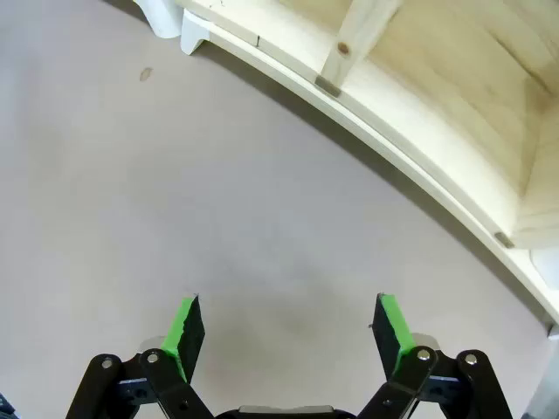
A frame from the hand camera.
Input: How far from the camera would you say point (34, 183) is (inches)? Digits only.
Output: 9.2
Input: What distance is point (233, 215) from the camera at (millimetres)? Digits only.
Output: 254
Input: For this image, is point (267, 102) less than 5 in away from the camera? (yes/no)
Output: No
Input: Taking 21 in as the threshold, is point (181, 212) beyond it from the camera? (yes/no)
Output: No
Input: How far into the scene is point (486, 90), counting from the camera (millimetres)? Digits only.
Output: 232
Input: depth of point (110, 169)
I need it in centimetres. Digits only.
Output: 24.6
